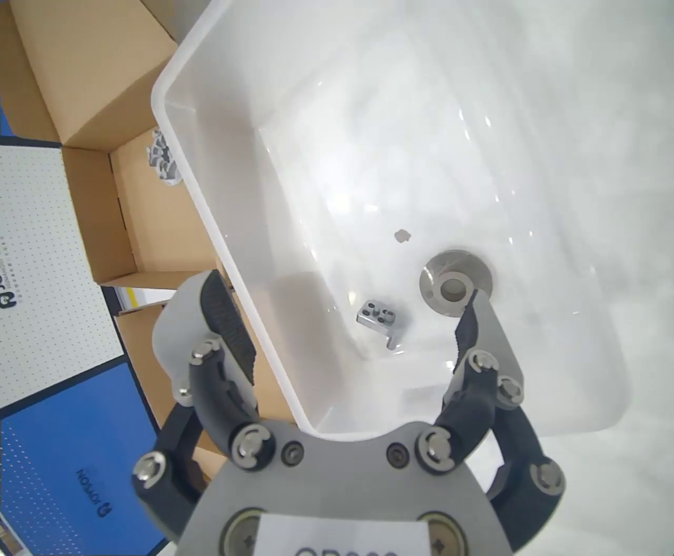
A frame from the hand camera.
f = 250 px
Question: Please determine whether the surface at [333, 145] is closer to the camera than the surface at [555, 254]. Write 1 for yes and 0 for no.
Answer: 0

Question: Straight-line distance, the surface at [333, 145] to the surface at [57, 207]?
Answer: ~43.8 in

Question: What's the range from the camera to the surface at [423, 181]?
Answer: ~7.6 in

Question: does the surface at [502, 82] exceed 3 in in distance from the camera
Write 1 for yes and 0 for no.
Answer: 1

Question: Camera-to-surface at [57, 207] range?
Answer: ~31.5 in

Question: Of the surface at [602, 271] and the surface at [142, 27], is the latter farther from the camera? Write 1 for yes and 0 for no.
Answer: 1

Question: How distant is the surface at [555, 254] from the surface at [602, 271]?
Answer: ~1.2 in

